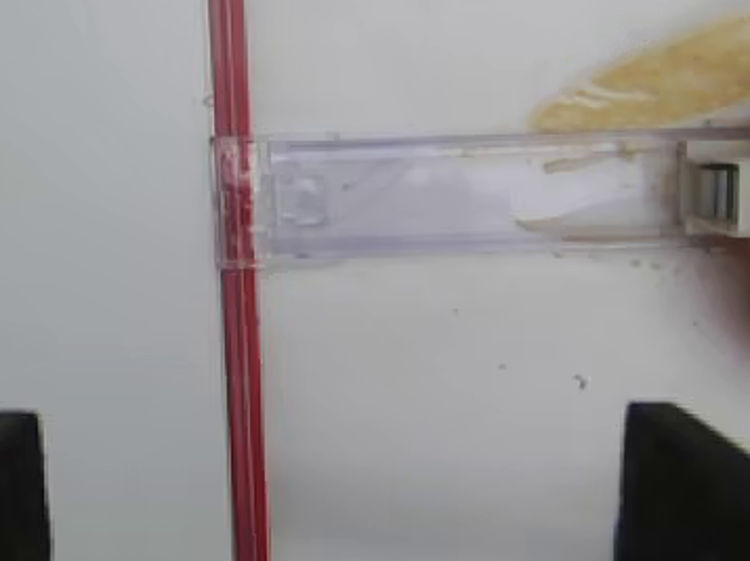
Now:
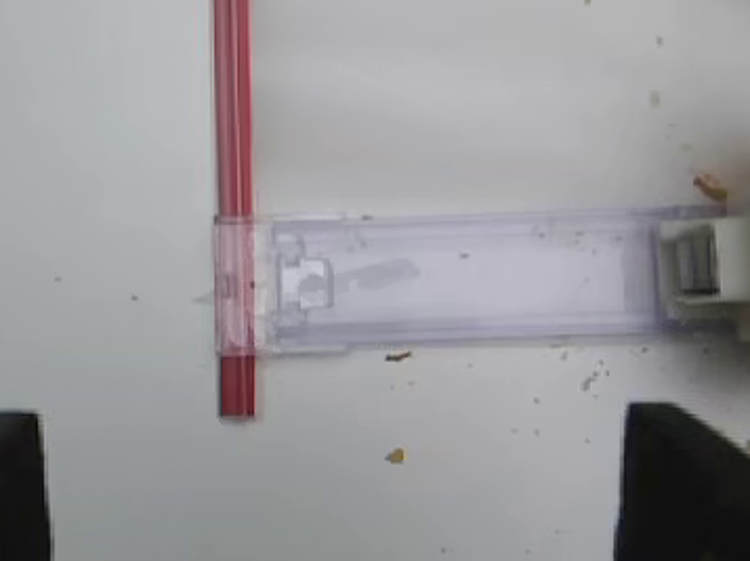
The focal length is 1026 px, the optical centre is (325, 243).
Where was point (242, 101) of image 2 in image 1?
[257, 475]
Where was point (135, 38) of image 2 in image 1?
[154, 416]
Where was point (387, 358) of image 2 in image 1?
out of view
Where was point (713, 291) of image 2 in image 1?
out of view
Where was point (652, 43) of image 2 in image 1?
hidden
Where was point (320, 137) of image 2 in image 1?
[330, 508]
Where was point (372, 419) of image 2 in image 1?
out of view
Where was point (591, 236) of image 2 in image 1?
out of view
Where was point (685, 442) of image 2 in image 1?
on the gripper
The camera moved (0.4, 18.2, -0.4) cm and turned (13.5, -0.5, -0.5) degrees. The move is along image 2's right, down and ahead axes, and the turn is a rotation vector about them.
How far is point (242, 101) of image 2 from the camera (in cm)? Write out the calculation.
Same point in image 1: (257, 475)
Lens distortion: small
Corrected for the turn = (257, 475) rotated by (-13.5, 0.5, 0.5) degrees = (257, 748)
Shift in y = 748 - 101 = 647 px
Pixels from centre = 748 - 243 = 505 px
Depth = (focal length × move down - pixels from centre × move ahead) / shift = (1026 × 18.2 - 505 × (-0.4)) / 647 = (18673.2 - (-202)) / 647 = 18875.2 / 647 = 29.2 cm
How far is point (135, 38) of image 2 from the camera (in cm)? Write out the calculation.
Same point in image 1: (154, 416)
Lens distortion: small
Corrected for the turn = (154, 416) rotated by (-13.5, 0.5, 0.5) degrees = (149, 678)
Shift in y = 678 - 38 = 640 px
Pixels from centre = 678 - 243 = 435 px
Depth = (focal length × move down - pixels from centre × move ahead) / shift = (1026 × 18.2 - 435 × (-0.4)) / 640 = (18673.2 - (-174)) / 640 = 18847.2 / 640 = 29.4 cm
